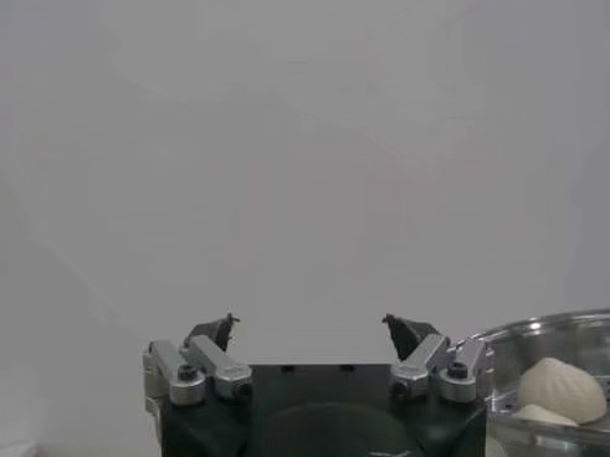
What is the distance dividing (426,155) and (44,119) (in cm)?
62.1

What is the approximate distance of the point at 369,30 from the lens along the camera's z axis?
65.8cm

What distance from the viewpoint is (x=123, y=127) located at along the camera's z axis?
649 millimetres

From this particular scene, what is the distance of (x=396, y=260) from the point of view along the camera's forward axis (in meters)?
0.657

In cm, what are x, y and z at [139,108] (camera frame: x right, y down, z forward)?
(-26.8, -19.4, 64.9)

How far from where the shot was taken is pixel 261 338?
0.654 meters

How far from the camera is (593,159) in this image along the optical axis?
0.658 m

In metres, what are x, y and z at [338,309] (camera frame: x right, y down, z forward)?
(0.053, 0.130, 0.656)

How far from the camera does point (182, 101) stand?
0.651 meters

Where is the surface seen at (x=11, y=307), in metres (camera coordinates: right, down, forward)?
(-0.481, 0.129, 0.645)

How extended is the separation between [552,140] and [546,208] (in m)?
0.107

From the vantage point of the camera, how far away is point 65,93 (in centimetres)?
64.4

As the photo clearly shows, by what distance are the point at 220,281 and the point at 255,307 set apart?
0.070 meters

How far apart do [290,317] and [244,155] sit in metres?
0.269

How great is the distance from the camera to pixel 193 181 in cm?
65.3

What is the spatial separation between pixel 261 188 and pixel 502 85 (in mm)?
418

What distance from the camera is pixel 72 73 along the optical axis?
2.111ft

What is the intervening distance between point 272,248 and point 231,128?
0.204 meters
